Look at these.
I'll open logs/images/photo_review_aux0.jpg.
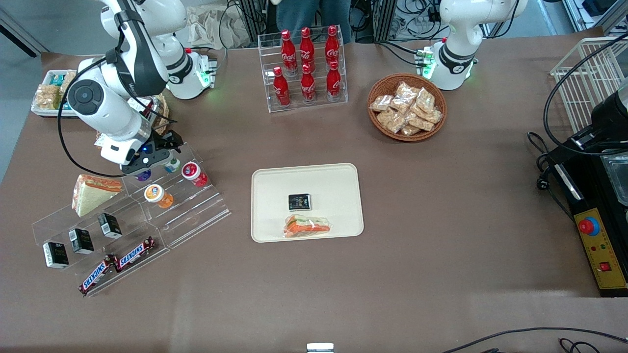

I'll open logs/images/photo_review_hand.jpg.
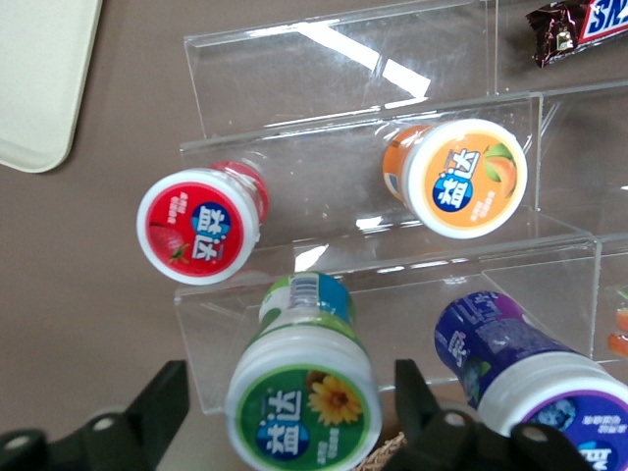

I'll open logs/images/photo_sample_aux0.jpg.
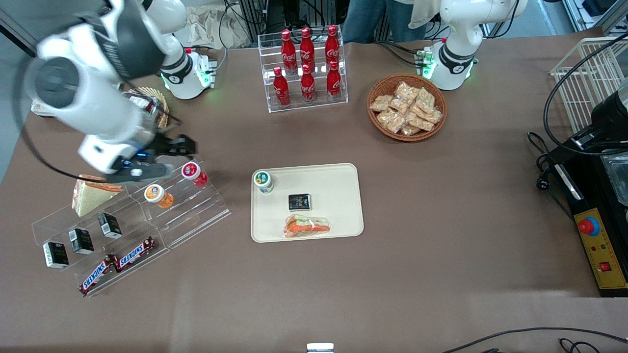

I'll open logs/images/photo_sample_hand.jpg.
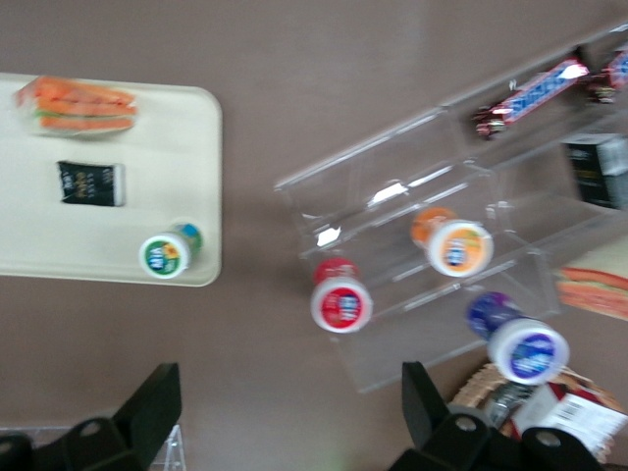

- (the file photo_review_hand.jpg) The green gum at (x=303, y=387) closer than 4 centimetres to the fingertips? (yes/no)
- yes
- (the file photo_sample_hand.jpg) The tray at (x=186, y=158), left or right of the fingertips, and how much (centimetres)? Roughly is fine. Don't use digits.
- left by seventeen centimetres
